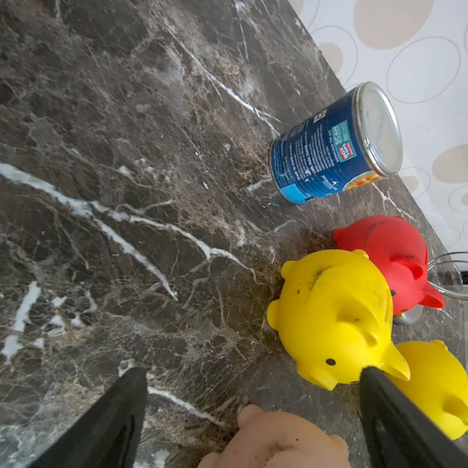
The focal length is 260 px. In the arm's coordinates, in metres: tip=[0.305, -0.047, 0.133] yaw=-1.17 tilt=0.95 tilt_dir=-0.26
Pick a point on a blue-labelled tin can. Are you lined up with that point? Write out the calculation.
Blue-labelled tin can: at (333, 145)
Where the gripper would land, going straight down: (138, 342)
Offset right in the picture ≈ 0.131 m
Offset up in the picture ≈ 0.155 m
Picture right, in the arm's axes = (cos(yaw), sin(yaw)) = (cos(-1.17), sin(-1.17)) = (0.390, -0.921)
Picture up, in the arm's axes = (-sin(yaw), cos(yaw)) = (0.921, 0.390)
Move = offset right × picture right + offset up × picture up = 0.131 × (0.390, -0.921) + 0.155 × (0.921, 0.390) = (0.194, -0.060) m
Goal = tip + move = (0.305, -0.047) + (0.194, -0.060) = (0.499, -0.107) m
Length of the move = √(0.194² + (-0.060)²) = 0.203 m
Lined up (within 0.02 m)? 0.203 ≥ 0.02, so no
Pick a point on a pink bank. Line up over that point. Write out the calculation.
Pink bank: at (276, 442)
Where the gripper would land, going straight down: (138, 342)
Offset right in the picture ≈ 0.076 m
Offset up in the picture ≈ -0.061 m
Picture right, in the arm's axes = (cos(yaw), sin(yaw)) = (cos(-1.17), sin(-1.17)) = (0.390, -0.921)
Picture up, in the arm's axes = (-sin(yaw), cos(yaw)) = (0.921, 0.390)
Move = offset right × picture right + offset up × picture up = 0.076 × (0.390, -0.921) + (-0.061) × (0.921, 0.390) = (-0.027, -0.094) m
Goal = tip + move = (0.305, -0.047) + (-0.027, -0.094) = (0.278, -0.141) m
Length of the move = √((-0.027)² + (-0.094)²) = 0.098 m
Already lined up (within 0.02 m)? 0.098 ≥ 0.02, so no
